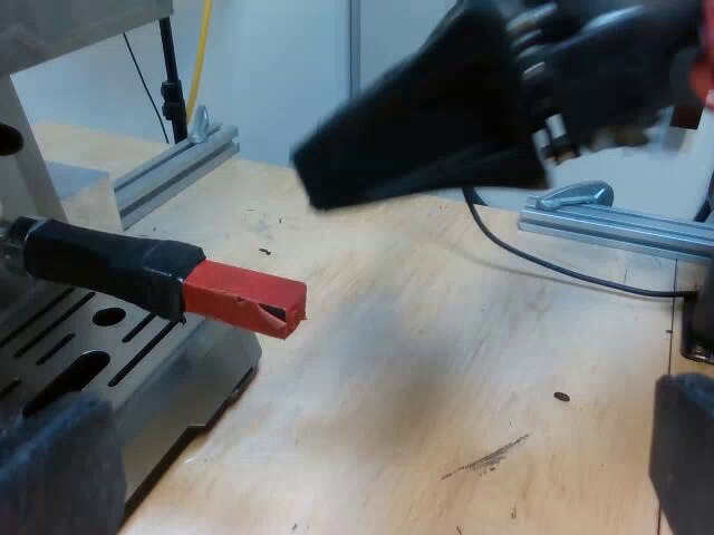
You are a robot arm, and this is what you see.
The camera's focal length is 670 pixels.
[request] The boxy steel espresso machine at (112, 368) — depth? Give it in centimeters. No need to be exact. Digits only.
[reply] 37
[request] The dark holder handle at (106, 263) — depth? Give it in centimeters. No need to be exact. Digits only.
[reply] 28
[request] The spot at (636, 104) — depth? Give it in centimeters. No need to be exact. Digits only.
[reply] 20
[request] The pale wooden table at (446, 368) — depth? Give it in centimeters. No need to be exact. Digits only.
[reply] 46
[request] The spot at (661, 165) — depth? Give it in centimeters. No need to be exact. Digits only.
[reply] 108
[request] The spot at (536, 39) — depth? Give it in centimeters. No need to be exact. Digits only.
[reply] 20
